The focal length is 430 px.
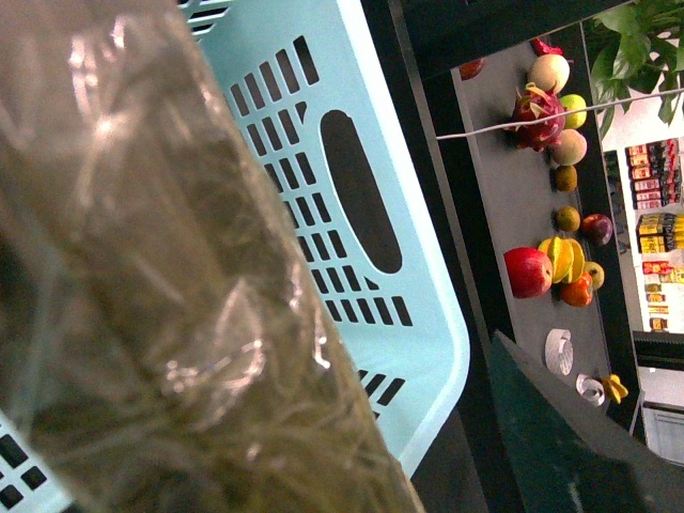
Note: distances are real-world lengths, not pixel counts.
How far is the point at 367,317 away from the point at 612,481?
23.4 cm

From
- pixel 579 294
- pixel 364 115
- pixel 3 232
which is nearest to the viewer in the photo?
pixel 3 232

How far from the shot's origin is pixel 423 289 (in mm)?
274

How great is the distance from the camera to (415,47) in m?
0.51

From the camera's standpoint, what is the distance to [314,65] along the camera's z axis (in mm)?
235

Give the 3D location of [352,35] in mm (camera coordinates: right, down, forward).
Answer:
(5, -117, 218)

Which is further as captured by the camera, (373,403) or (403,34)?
(403,34)

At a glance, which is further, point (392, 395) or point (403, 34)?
point (403, 34)

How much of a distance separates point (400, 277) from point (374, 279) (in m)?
0.02

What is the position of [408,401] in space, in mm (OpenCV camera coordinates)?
(43, 89, 272)

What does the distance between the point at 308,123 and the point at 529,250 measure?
0.66 metres

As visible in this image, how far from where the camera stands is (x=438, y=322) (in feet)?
0.93

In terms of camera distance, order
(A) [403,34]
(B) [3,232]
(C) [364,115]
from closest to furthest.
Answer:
1. (B) [3,232]
2. (C) [364,115]
3. (A) [403,34]

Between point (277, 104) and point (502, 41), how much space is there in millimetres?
337

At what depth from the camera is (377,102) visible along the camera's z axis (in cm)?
23.3

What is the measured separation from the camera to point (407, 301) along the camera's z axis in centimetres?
28.6

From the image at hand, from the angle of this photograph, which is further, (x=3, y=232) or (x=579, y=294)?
(x=579, y=294)

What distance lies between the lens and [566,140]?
1008mm

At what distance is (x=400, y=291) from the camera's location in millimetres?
285

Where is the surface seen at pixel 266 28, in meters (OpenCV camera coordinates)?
(-0.042, -0.130, 0.235)

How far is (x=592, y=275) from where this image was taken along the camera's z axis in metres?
1.06

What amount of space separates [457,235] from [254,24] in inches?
15.10

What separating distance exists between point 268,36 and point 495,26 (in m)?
0.33
